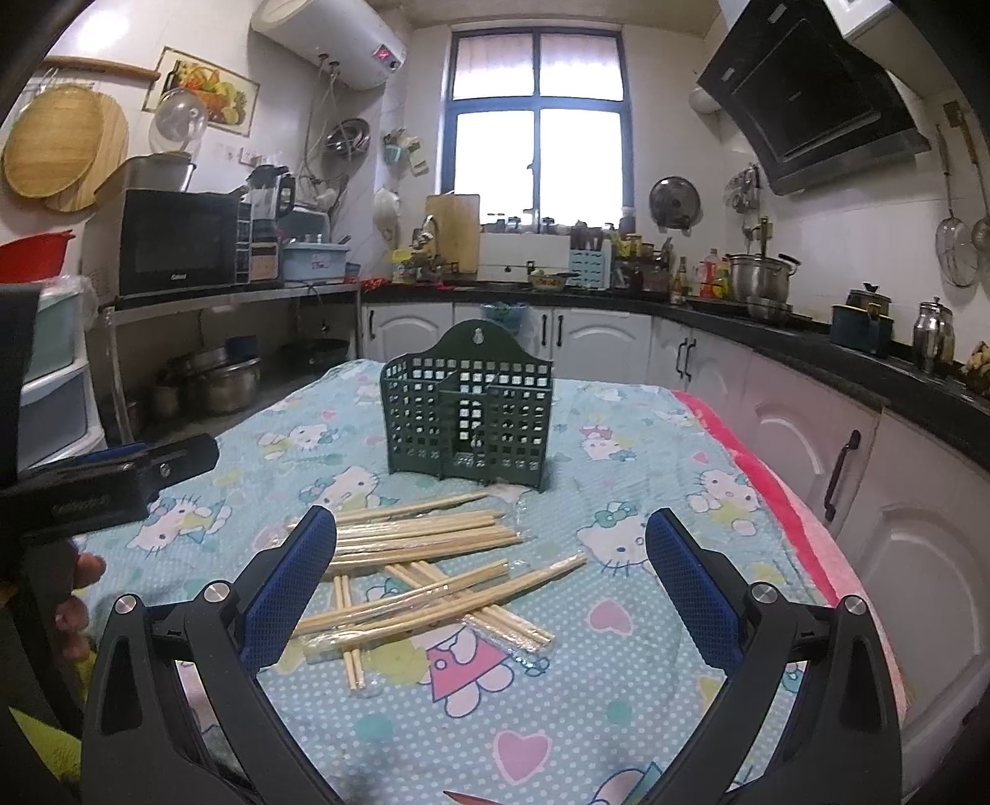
* **estimated width of the dark green perforated utensil holder at pixel <465, 406> (cm):** 17.4
* **range the Hello Kitty cloth at pixel <586, 725> to the dark green perforated utensil holder at pixel <465, 406> (cm):** 30.6
* **viewer distance to the Hello Kitty cloth at pixel <586, 725> (cm):** 14.0
